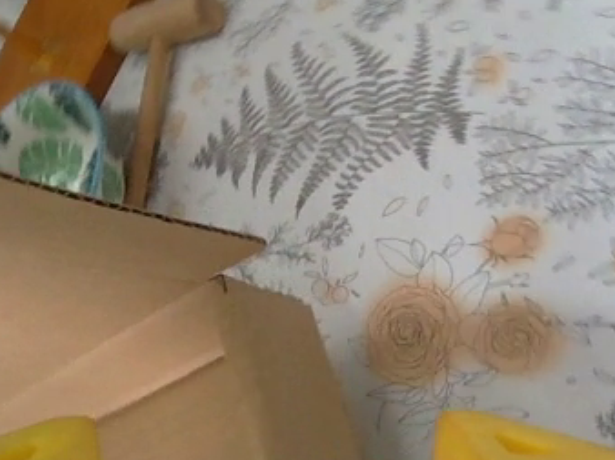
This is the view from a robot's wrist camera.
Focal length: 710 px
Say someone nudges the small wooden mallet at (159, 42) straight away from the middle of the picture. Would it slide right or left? Left.
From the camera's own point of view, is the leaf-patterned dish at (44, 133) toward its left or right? Left.
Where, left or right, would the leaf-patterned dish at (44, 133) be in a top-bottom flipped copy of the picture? Left.
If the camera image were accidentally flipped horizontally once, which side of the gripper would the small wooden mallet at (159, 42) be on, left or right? Right.
